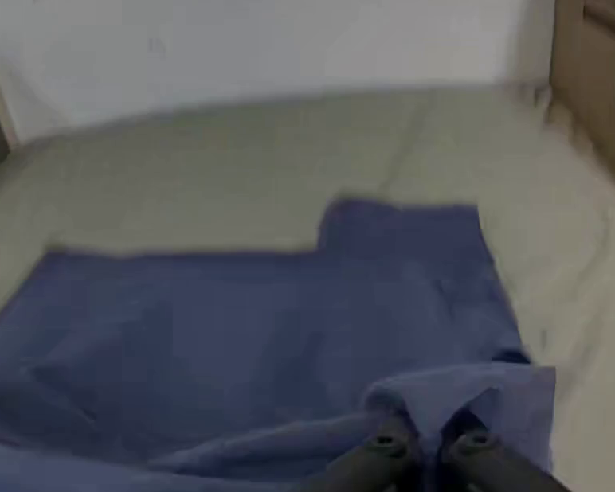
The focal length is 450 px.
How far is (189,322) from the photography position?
0.459 meters

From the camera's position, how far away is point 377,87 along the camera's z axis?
100.2 centimetres

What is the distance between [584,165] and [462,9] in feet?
1.611

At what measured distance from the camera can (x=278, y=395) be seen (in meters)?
0.368

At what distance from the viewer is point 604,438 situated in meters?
0.276

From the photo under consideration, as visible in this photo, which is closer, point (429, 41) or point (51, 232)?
point (51, 232)

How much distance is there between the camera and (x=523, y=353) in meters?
0.354

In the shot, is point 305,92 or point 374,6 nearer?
point 374,6

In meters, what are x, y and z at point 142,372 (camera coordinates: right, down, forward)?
(-0.162, 0.119, 0.414)

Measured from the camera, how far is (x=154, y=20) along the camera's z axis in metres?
0.986

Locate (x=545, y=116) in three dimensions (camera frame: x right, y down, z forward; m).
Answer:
(0.443, -0.251, 0.752)

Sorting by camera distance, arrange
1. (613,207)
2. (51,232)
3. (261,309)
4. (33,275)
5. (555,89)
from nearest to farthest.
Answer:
(261,309)
(613,207)
(33,275)
(51,232)
(555,89)

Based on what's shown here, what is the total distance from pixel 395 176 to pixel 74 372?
488 mm

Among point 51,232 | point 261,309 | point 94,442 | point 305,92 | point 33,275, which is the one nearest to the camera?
point 94,442

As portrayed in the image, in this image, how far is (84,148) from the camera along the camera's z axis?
1.020 meters

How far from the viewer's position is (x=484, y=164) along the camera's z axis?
0.634m

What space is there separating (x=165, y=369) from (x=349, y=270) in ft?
0.701

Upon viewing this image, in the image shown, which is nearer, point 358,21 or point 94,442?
point 94,442

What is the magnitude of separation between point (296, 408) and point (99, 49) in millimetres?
1083

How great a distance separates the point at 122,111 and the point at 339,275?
955 mm

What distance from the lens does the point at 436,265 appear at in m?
0.460

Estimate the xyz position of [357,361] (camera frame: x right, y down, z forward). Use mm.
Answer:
(40, 98, 378)

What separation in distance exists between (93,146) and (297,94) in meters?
0.507
